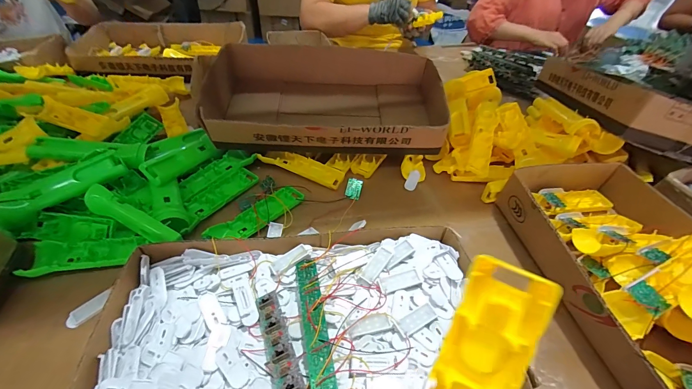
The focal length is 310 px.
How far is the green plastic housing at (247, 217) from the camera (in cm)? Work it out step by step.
Opposite edges: (203, 239), (295, 188)
Actual size ≈ 16.6 cm
Size in the image = √((295 - 203)² + (239 - 188)²) = 105 px
Distance = focal length × actual size / size in the image = 310 × 16.6 / 105 = 49.0 cm
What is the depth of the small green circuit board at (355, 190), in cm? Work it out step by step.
Opposite edges: (356, 178), (351, 199)
Actual size ≈ 3.8 cm
Size in the image = √((356 - 351)² + (199 - 178)²) = 22 px
Distance = focal length × actual size / size in the image = 310 × 3.8 / 22 = 53.5 cm
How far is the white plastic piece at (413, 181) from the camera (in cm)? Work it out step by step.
Opposite edges: (417, 170), (407, 190)
Actual size ≈ 4.3 cm
Size in the image = √((417 - 407)² + (190 - 170)²) = 22 px
Distance = focal length × actual size / size in the image = 310 × 4.3 / 22 = 60.6 cm
